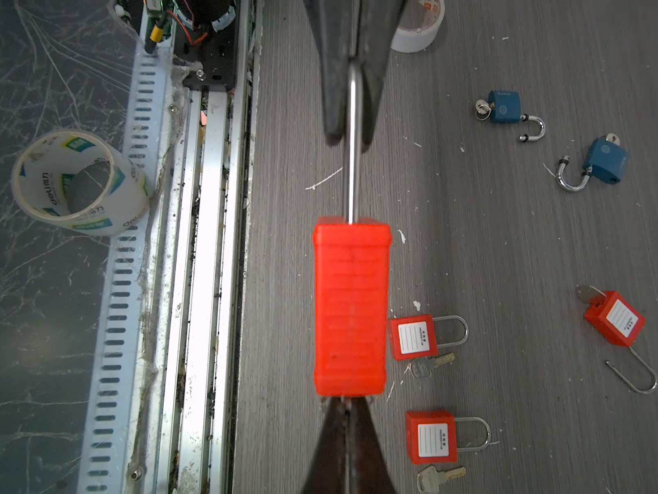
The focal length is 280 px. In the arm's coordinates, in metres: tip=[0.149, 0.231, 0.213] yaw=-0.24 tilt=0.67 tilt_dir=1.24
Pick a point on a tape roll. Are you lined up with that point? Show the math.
Tape roll: at (81, 183)
Going straight down, the gripper lands at: (331, 341)
Error right in the image ≈ -0.270 m
Error up in the image ≈ 0.156 m
Image right, in the arm's axes = (cos(yaw), sin(yaw)) = (cos(-0.24), sin(-0.24)) = (0.971, -0.238)
Image up, in the arm's axes = (-sin(yaw), cos(yaw)) = (0.238, 0.971)
Move = error right × image right + error up × image up = -0.270 × (0.971, -0.238) + 0.156 × (0.238, 0.971) = (-0.225, 0.216) m
Goal = tip + move = (0.149, 0.231) + (-0.225, 0.216) = (-0.076, 0.447) m
Distance to move = √((-0.225)² + 0.216²) = 0.312 m
Lined up (within 0.02 m)? 0.312 ≥ 0.02, so no
